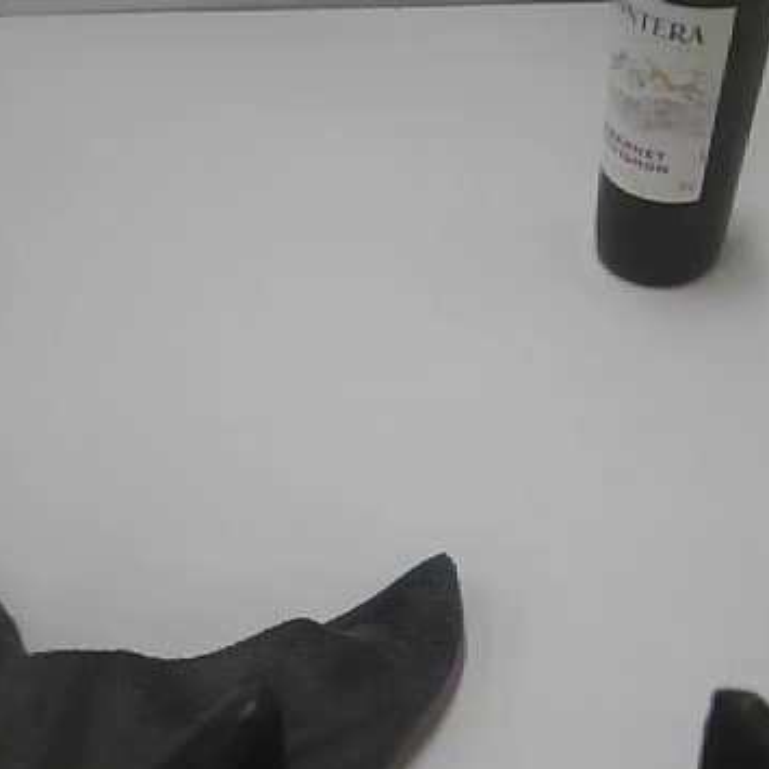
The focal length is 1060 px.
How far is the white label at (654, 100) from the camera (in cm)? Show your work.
Real size ≈ 4.0 cm
Edge pixels: (609, 96), (715, 106)
Apparent size = √((715 − 609)² + (106 − 96)²) = 106 px
Distance = focal length × real size / apparent size = 1060 × 4.0 / 106 = 40.0 cm
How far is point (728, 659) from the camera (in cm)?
34.7
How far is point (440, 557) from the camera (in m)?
0.342
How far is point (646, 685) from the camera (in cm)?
34.1
